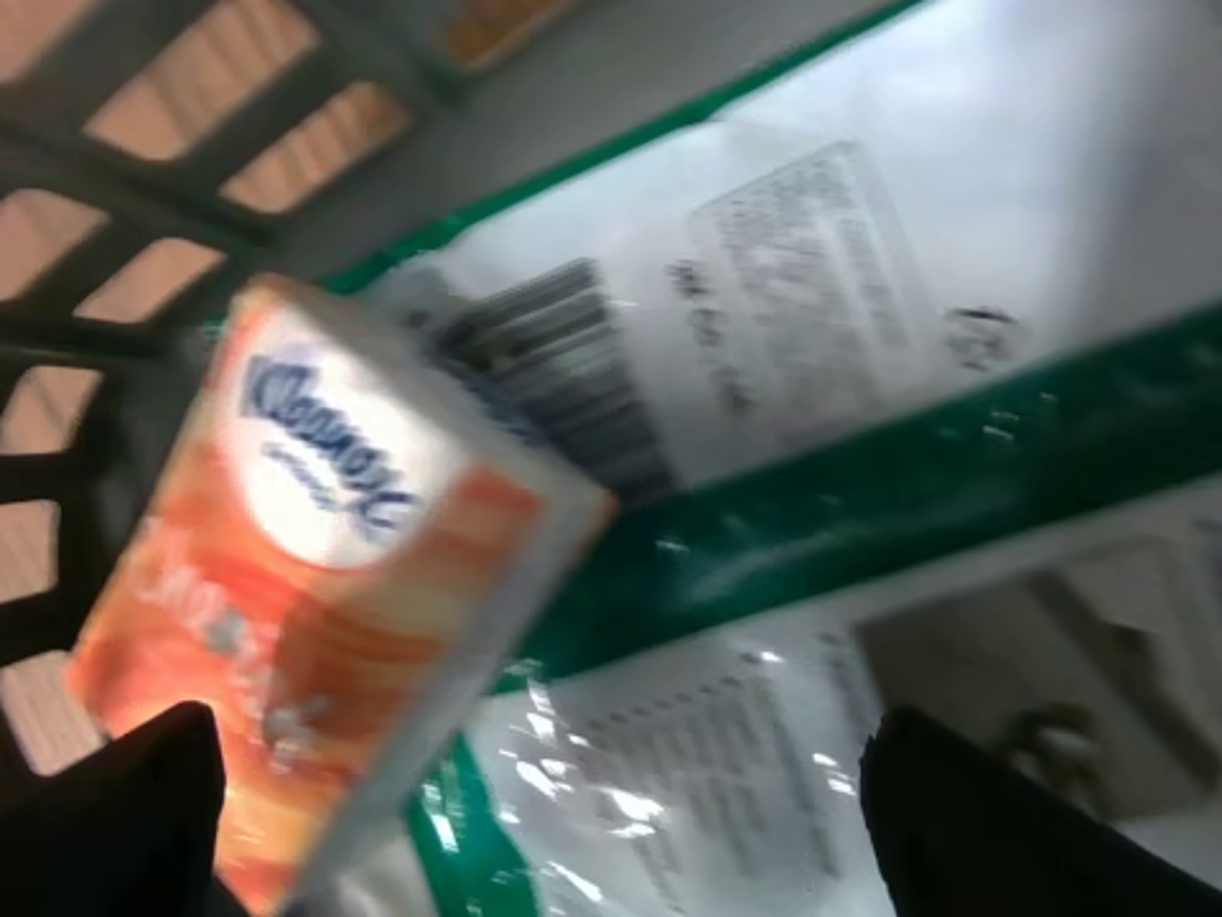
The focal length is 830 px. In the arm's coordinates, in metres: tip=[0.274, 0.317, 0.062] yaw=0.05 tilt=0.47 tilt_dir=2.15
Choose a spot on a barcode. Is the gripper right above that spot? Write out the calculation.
Barcode: pixel (533, 340)
Where the gripper would land: (580, 673)
Gap right in the picture ≈ -0.007 m
Gap up in the picture ≈ 0.050 m
Picture right, in the arm's axes = (cos(yaw), sin(yaw)) = (cos(0.05), sin(0.05)) = (0.999, 0.050)
Picture up, in the arm's axes = (-sin(yaw), cos(yaw)) = (-0.050, 0.999)
Move = gap right × picture right + gap up × picture up = -0.007 × (0.999, 0.050) + 0.050 × (-0.050, 0.999) = (-0.009, 0.050) m
Goal = tip + move = (0.274, 0.317) + (-0.009, 0.050) = (0.265, 0.367) m
Distance to move = √((-0.009)² + 0.050²) = 0.051 m
Lined up (within 0.02 m)? 0.051 ≥ 0.02, so no
